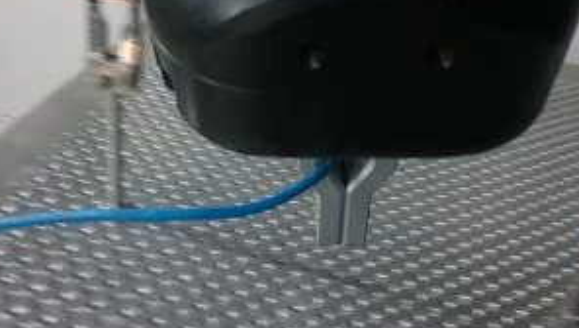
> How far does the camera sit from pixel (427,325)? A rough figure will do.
39cm
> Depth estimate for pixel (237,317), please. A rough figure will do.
37cm
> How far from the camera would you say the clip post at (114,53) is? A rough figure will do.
37cm
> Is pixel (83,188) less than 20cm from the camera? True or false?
false
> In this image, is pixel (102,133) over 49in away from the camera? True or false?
false
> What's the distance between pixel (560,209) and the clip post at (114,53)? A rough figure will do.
40cm
